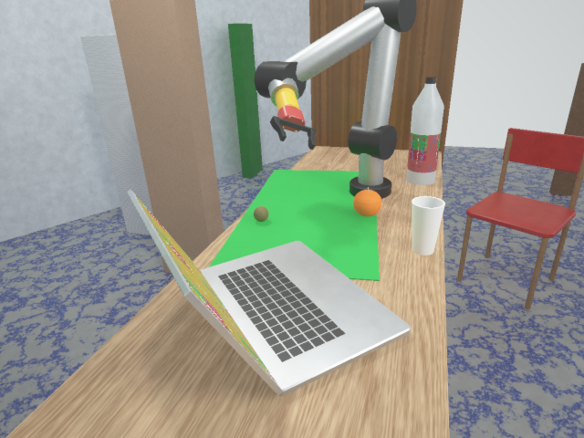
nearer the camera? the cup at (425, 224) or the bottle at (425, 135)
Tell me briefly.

Pretty sure it's the cup.

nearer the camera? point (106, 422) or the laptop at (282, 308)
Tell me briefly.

Pretty sure it's point (106, 422).

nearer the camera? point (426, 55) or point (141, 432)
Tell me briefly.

Pretty sure it's point (141, 432).

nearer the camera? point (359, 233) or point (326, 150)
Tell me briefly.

Pretty sure it's point (359, 233).

